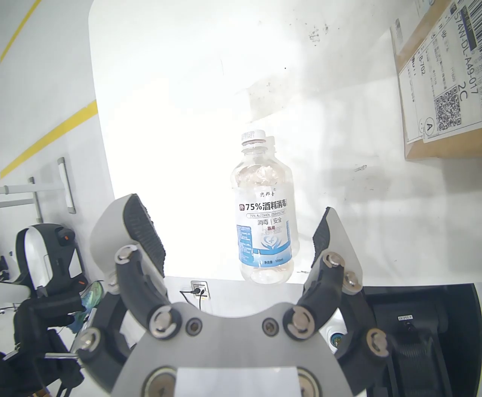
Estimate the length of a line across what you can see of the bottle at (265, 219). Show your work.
Real size ≈ 17.4 cm
Edges: (257, 129), (271, 283)
Size in pixels = sqrt((271 - 257)^2 + (283 - 129)^2) = 155 px
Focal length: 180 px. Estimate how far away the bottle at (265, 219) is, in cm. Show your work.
Distance = focal length * real size / size in pixels = 180 * 17.4 / 155 = 20.2 cm
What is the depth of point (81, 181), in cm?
132.7
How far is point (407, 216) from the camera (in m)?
0.192
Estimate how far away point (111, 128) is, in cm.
34.1
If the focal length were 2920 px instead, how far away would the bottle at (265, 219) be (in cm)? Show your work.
Distance = focal length * real size / size in pixels = 2920 * 17.4 / 155 = 327.8 cm
